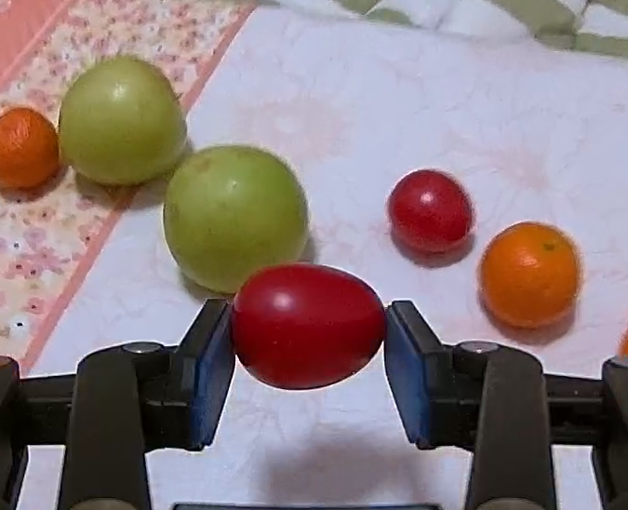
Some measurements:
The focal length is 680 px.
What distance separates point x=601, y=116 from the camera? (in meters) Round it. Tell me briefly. Measured from the camera, point x=601, y=116 is 0.31 m away.
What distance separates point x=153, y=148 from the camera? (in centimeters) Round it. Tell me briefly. The z-distance from the camera to point x=153, y=148 is 27 cm.
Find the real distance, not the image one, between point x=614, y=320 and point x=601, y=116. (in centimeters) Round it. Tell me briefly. The segment joining point x=614, y=320 and point x=601, y=116 has a length of 12 cm.
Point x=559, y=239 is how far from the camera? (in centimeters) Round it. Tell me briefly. In this image, the depth of point x=559, y=239 is roughly 23 cm.
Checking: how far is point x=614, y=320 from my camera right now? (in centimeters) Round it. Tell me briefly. From the lens, point x=614, y=320 is about 24 cm away.
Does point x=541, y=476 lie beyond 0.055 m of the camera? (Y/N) Y
